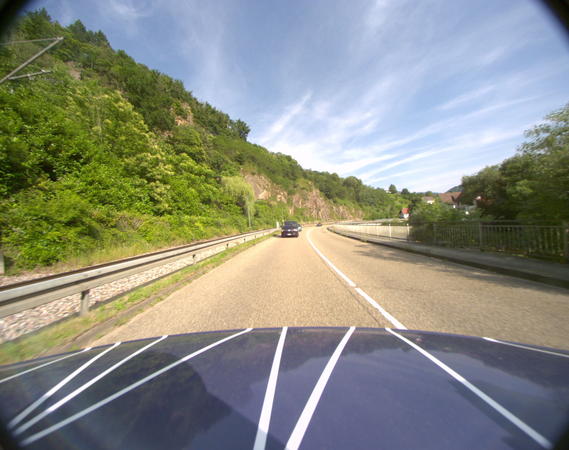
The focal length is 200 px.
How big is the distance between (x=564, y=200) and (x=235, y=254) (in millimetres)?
11218

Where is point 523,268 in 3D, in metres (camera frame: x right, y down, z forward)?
(6.77, 1.18, 5.69)

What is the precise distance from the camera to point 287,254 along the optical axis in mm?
11159

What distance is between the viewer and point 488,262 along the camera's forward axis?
6705 mm

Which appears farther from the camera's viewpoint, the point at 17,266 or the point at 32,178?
the point at 32,178

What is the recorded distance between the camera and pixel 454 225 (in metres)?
8.70

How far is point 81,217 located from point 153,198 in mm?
13600

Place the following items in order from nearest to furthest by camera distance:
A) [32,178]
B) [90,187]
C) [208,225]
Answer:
[32,178], [90,187], [208,225]

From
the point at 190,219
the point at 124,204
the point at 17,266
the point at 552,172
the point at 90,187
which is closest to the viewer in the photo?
the point at 552,172

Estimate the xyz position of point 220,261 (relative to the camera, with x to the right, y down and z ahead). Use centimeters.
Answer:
(-270, 141, 824)

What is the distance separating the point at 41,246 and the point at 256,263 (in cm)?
827

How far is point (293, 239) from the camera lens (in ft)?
71.0

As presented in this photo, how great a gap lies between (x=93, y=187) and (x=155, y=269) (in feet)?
40.7

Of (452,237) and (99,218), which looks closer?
(452,237)

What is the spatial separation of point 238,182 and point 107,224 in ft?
123

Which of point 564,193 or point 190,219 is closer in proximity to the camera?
point 564,193

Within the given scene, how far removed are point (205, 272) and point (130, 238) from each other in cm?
914

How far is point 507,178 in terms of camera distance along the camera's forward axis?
4086cm

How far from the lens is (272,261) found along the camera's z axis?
9117 mm

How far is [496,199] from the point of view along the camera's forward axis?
160 ft

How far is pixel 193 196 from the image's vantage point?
29.7 m

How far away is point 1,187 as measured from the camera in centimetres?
867

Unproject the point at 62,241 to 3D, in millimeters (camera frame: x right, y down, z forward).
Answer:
(-9372, 611, 8382)
